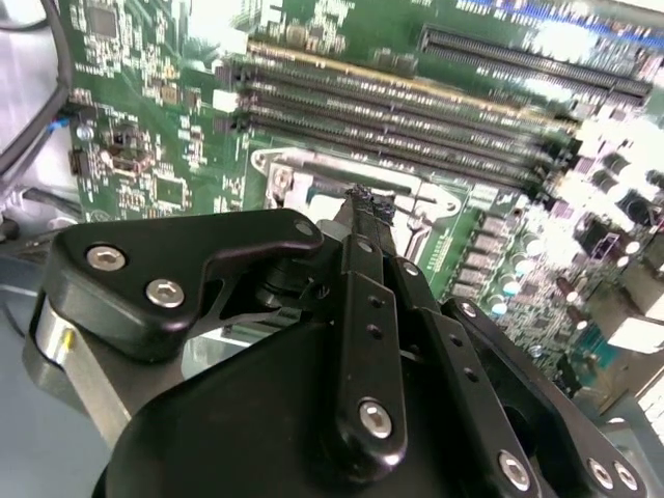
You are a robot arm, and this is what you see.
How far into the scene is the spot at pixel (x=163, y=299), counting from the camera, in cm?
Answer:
~7.0 centimeters
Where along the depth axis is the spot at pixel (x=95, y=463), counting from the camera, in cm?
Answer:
~18.7 centimeters
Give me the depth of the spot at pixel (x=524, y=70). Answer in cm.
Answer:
~15.9 centimeters
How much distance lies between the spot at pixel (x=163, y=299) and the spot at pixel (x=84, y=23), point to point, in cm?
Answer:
~16.5 centimeters
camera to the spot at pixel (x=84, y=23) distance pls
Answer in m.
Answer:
~0.173 meters
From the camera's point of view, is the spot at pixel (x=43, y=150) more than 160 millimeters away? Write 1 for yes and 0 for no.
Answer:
1
